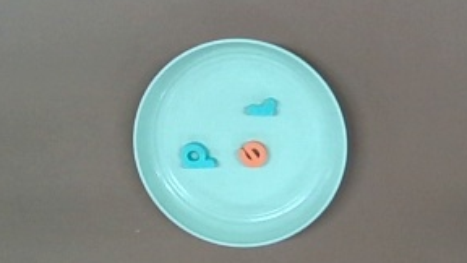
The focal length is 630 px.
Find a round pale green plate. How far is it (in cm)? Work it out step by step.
Position in the image: (235, 205)
Edges: (133, 142), (346, 142)
Apparent size = 346 − 133 = 213 px
Actual size ≈ 19.9 cm
Depth = focal length × actual size ÷ apparent size = 630 × 19.9 ÷ 213 = 58.9 cm
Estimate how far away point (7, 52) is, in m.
0.605
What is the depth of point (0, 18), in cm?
59.9
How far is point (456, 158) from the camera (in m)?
0.591
